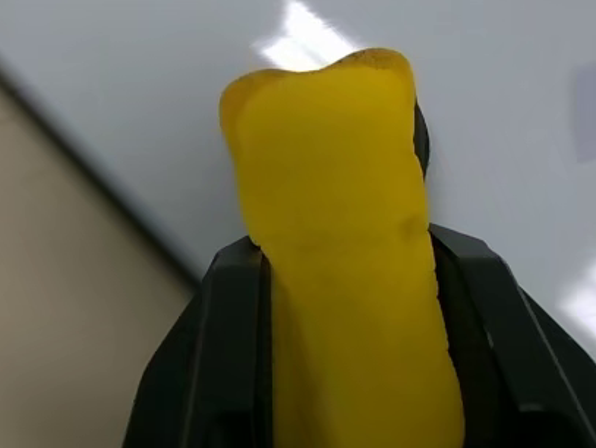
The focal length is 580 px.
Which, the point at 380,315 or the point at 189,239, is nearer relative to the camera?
the point at 380,315

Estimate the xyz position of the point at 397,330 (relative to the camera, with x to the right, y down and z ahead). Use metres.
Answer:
(0.013, 0.014, 0.079)

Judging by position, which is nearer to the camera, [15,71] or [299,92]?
[299,92]

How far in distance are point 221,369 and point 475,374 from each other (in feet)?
0.102

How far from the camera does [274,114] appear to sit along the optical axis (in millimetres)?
91

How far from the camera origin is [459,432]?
0.075 m

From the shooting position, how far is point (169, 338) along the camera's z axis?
0.073 metres

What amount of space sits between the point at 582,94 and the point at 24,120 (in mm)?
117

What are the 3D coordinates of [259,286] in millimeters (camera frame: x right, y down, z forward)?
(-5, 8, 80)

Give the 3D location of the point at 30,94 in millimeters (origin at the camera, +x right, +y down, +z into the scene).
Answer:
(-60, -29, 127)

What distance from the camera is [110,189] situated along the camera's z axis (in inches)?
4.71

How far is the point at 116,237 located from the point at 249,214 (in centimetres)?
4.0

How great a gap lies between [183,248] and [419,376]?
5.6 cm

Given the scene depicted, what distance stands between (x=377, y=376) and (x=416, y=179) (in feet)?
0.102

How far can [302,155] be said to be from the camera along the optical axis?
89 millimetres

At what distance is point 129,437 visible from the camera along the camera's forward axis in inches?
2.46

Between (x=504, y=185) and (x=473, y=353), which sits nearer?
(x=473, y=353)

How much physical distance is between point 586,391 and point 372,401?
0.084 feet

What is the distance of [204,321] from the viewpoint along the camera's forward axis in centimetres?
7.3

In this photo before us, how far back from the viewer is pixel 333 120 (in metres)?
0.090

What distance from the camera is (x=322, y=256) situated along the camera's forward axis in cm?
8.3
